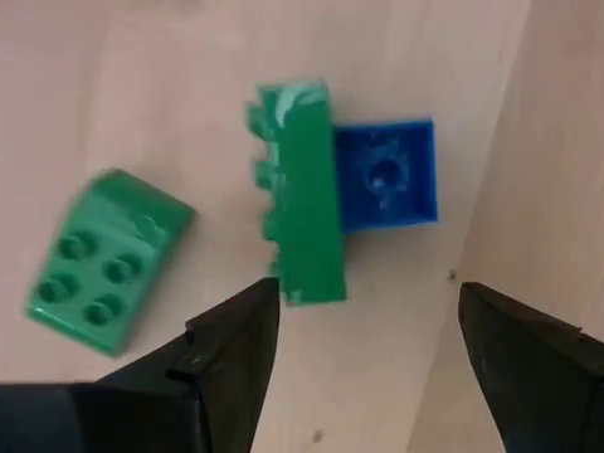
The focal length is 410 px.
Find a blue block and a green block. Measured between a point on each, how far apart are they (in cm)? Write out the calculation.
Blue block: at (384, 151), depth ≈ 12.3 cm
Green block: at (127, 220), depth ≈ 12.6 cm
Difference across the image ≈ 8.2 cm
Depth difference = 12.6 − 12.3 = 0.3 cm
Straight-line distance = √(difference across the image² + depth difference²) = √(8.2² + 0.3²) = 8.2 cm
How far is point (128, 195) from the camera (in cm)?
13.1
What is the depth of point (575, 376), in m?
0.07
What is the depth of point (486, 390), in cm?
9.7
